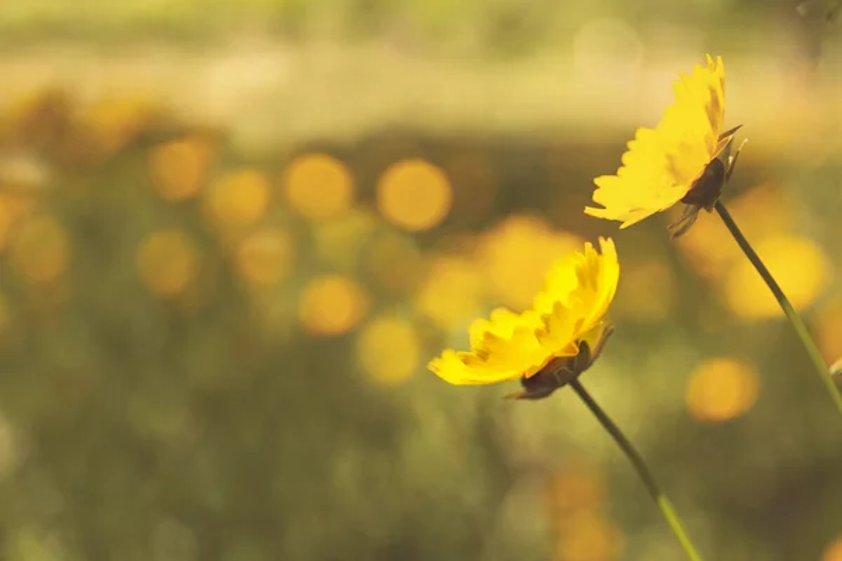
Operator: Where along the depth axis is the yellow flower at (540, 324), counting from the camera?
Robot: ~29.7cm
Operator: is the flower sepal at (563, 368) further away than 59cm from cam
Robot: no
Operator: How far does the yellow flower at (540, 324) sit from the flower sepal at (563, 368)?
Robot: ~1.1cm
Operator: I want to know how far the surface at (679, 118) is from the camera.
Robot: ~29.7cm
